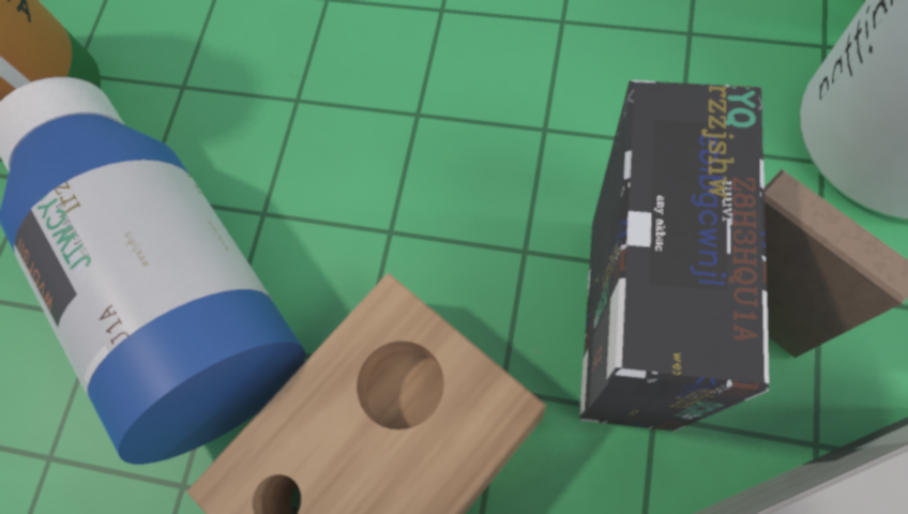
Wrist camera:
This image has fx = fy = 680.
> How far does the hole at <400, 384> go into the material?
0.5 inches
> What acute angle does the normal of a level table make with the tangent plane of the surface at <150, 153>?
31°
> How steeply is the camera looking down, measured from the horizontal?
70°
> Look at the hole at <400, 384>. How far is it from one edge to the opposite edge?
0.8 inches
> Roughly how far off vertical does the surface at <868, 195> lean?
0°
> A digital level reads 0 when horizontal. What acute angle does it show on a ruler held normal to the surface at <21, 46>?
0°
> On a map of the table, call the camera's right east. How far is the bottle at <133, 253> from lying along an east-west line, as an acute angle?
54°
